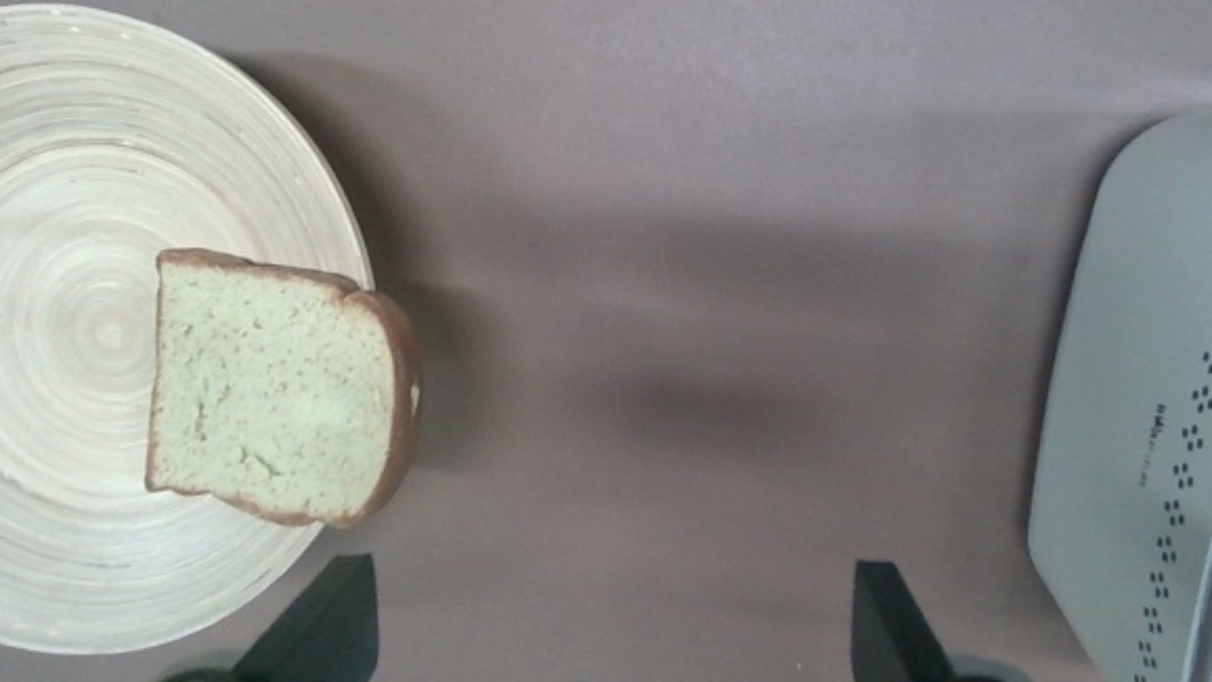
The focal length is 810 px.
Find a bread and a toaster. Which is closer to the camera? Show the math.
Bread: pixel (271, 391), depth ≈ 41.0 cm
Toaster: pixel (1175, 410), depth ≈ 27.4 cm
Compare the depths: 27.4 < 41.0
Closer: toaster
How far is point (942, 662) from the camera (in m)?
0.117
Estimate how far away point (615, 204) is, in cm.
41.7
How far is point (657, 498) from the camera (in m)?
0.443
